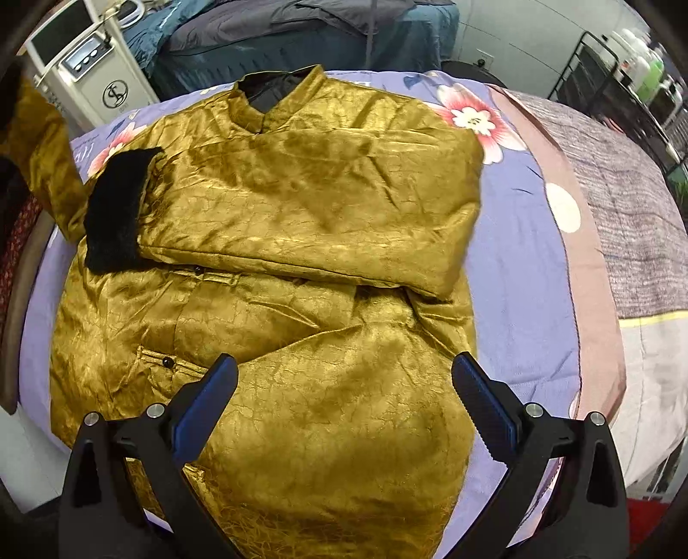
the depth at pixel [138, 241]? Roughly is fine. 0.21m.
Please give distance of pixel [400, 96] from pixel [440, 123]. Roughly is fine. 0.07m.
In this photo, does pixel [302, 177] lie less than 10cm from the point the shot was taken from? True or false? False.
